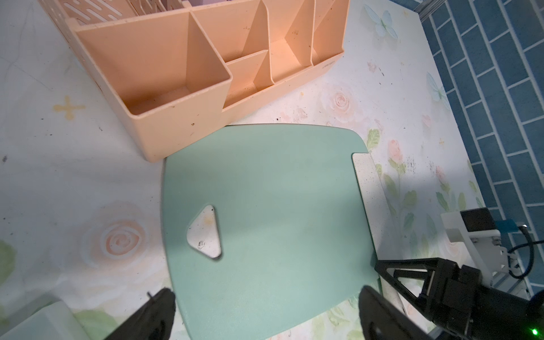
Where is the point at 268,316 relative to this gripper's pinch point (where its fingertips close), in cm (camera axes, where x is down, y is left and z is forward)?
(10.0, -0.1, 12.9)

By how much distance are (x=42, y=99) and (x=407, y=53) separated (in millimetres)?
719

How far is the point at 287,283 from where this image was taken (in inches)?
9.53

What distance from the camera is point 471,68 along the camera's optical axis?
535 millimetres

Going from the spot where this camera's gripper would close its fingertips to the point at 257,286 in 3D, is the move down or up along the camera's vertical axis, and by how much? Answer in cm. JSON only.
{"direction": "down", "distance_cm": 6.8}

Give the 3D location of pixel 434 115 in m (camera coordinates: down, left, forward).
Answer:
(-0.159, -0.442, 0.502)

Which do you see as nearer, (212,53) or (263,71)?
(212,53)

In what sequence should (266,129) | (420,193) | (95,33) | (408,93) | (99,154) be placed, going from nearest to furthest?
(95,33) < (99,154) < (266,129) < (420,193) < (408,93)

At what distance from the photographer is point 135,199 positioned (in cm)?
19.6

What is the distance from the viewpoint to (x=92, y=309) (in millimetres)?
167

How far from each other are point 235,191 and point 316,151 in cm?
14.8

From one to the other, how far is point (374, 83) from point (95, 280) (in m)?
0.54

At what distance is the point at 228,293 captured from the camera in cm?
21.2

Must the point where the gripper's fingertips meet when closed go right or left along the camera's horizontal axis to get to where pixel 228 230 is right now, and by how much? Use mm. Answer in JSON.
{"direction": "left", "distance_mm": 45}

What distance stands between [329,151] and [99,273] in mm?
318

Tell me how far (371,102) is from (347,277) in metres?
0.32

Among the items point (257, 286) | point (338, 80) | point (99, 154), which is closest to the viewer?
point (99, 154)

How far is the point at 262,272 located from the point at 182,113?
0.18 metres

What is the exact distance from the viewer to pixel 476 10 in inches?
20.23

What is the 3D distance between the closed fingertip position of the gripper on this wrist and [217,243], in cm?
13.7

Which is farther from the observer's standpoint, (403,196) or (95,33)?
(403,196)

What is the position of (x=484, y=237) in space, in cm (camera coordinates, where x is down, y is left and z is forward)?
(6.2, -25.4, 22.1)

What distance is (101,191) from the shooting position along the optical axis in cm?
18.6

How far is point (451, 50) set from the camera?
56.5 centimetres

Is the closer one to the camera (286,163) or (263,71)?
(263,71)

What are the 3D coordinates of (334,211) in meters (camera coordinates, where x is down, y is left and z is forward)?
(0.046, -0.104, 0.295)

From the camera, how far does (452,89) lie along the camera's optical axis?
57.4 cm
